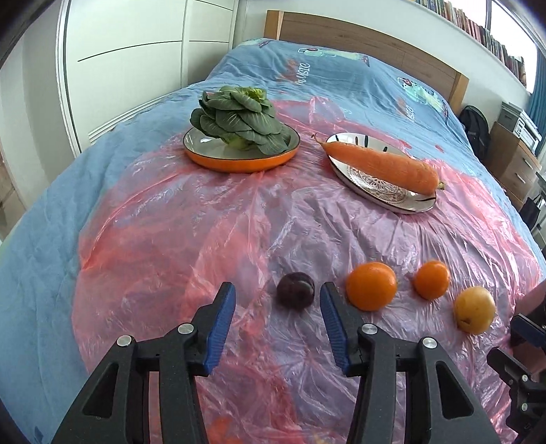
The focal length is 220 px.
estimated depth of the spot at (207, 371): 0.062 meters
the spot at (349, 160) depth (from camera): 0.264 meters
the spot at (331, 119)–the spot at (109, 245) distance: 0.429 meters
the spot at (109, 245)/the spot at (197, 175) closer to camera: The spot at (109, 245)
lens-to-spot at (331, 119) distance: 0.398 meters
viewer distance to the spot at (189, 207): 0.186 meters
